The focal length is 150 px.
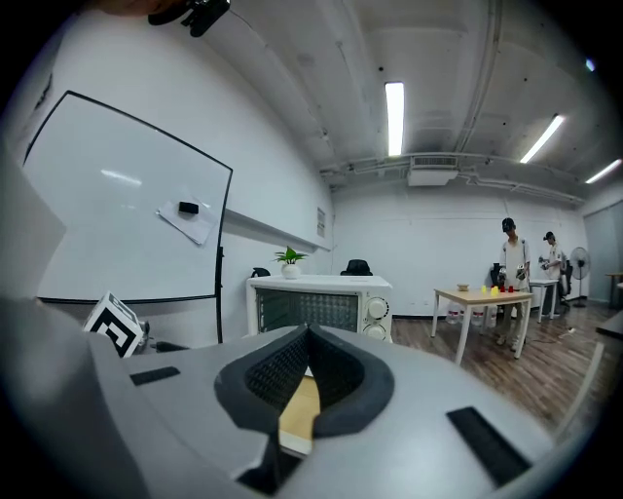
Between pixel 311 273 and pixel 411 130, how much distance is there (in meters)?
3.13

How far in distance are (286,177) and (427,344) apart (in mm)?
2918

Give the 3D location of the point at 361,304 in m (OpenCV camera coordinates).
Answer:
(0.117, 0.123, 0.322)

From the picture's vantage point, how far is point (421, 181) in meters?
2.44

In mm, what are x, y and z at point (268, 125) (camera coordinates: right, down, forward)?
(-515, -1509, 1401)

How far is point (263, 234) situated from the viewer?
5.335 ft

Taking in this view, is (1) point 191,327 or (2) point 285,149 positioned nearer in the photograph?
(1) point 191,327

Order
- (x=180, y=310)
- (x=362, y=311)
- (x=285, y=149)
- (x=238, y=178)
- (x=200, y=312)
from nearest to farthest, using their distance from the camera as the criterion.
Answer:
(x=362, y=311), (x=180, y=310), (x=200, y=312), (x=238, y=178), (x=285, y=149)

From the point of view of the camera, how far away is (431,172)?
81.85 inches

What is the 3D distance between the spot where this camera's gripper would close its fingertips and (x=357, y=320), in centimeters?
27.4

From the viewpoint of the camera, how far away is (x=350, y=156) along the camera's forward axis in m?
2.58

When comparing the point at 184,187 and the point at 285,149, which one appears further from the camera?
the point at 285,149

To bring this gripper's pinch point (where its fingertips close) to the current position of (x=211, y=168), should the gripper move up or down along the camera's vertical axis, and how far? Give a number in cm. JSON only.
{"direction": "up", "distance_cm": 58.5}

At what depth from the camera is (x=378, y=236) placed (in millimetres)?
2990

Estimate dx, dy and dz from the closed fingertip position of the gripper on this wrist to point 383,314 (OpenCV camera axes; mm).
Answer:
(165, 85, 185)

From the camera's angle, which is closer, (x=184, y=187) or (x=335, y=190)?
(x=184, y=187)

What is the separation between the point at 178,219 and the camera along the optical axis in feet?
2.00

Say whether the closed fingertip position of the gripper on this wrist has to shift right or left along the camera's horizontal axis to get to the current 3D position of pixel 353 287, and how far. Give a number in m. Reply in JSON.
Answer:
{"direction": "right", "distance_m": 0.107}

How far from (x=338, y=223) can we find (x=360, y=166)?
53.77 inches

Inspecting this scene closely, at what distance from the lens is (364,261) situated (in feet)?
7.22

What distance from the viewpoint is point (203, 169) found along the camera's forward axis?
71.1cm

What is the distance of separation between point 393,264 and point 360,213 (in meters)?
1.33

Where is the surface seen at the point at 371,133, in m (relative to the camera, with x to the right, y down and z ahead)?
(0.989, -1.955, 1.939)

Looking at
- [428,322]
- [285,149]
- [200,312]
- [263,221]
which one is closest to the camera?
[200,312]

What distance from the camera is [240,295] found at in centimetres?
131.6

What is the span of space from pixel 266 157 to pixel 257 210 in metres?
0.64

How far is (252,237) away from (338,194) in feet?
8.79
